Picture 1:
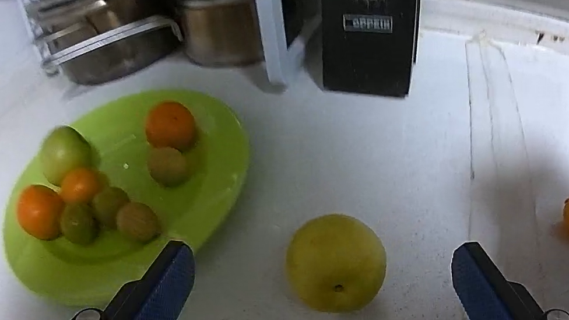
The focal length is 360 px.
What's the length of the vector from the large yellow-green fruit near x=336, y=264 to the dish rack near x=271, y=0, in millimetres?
Roughly 211 mm in a straight line.
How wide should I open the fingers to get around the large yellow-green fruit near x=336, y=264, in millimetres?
It measures about 49 mm.
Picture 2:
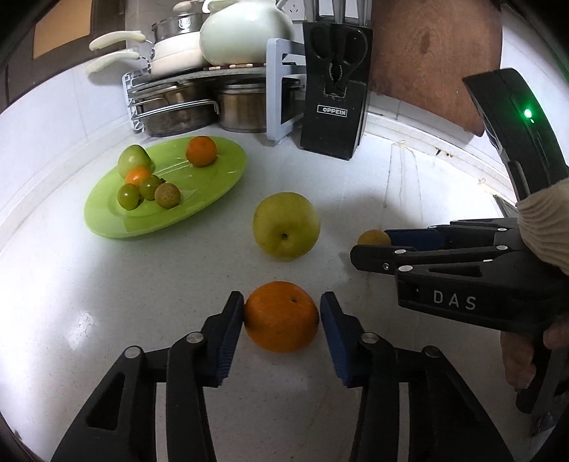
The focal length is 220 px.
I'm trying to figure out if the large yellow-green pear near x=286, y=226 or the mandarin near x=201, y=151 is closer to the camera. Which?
The large yellow-green pear, it seems.
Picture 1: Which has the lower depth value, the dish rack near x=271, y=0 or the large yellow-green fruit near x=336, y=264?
The large yellow-green fruit is the nearer one.
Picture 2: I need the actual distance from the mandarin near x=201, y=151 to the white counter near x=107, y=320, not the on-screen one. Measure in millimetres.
approx 212 mm
